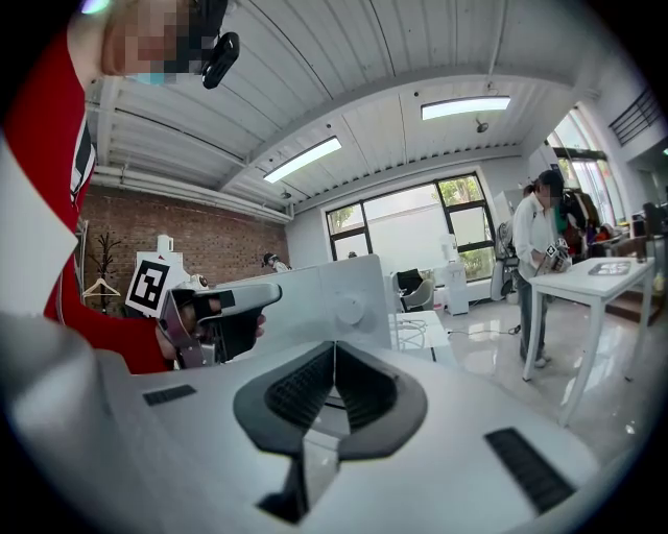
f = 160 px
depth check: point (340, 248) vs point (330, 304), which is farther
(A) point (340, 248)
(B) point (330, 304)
A
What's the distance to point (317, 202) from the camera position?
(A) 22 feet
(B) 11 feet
B
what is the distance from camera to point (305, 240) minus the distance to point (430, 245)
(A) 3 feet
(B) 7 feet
A
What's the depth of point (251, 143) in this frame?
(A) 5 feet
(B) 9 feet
A
